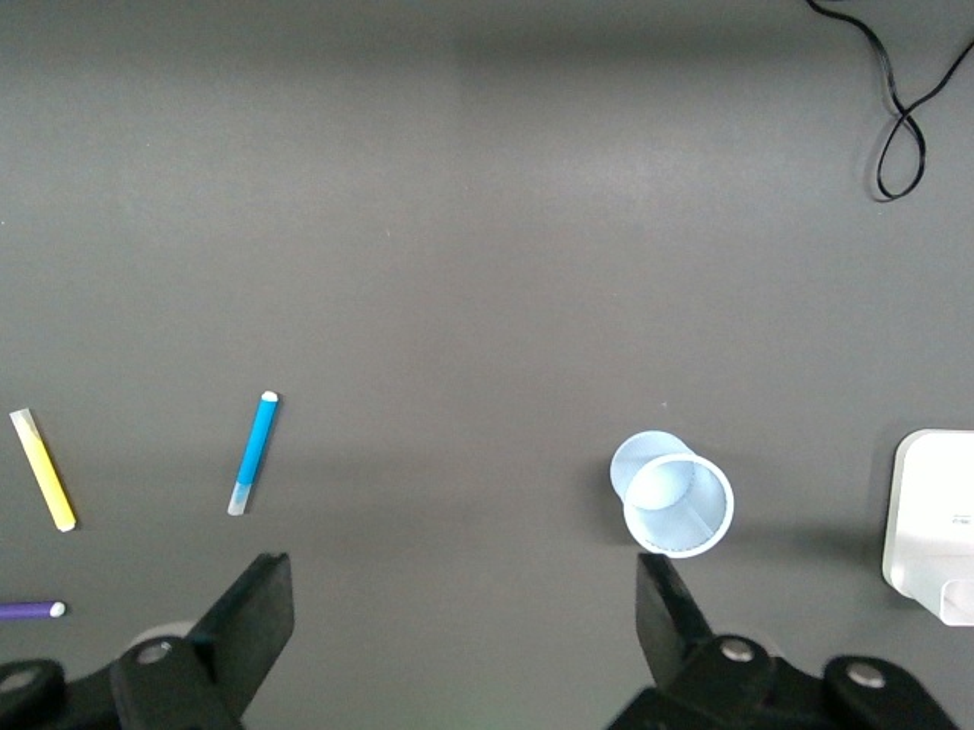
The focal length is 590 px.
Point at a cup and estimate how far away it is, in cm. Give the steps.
Location: (674, 493)
Edge pixels: (651, 430), (696, 555)
Apparent span = √((696 - 651)² + (555 - 430)²) = 133 px
Real span ≈ 12.2 cm
Distance = focal length · real span / apparent span = 590 · 12.2 / 133 = 54.1 cm
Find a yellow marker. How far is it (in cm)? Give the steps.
Location: (46, 475)
Edge pixels: (18, 411), (69, 530)
Apparent span = √((69 - 18)² + (530 - 411)²) = 129 px
Real span ≈ 13.3 cm
Distance = focal length · real span / apparent span = 590 · 13.3 / 129 = 60.8 cm
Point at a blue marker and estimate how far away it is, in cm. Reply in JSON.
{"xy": [268, 402], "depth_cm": 57.4}
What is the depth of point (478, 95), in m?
0.527
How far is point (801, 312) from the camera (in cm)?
54.6
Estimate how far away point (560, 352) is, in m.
0.562
